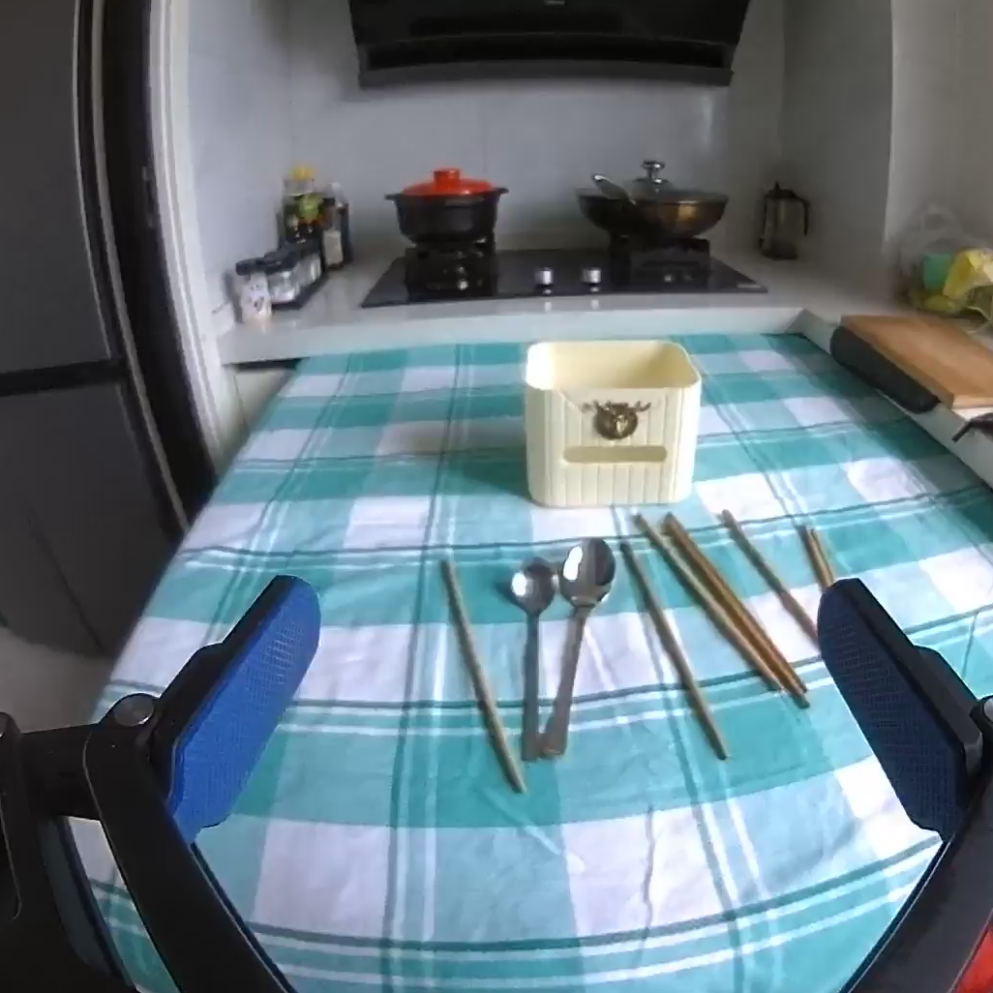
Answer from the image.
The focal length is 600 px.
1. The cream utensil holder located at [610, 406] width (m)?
0.159 meters
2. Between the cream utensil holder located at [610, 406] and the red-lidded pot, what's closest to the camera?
The cream utensil holder
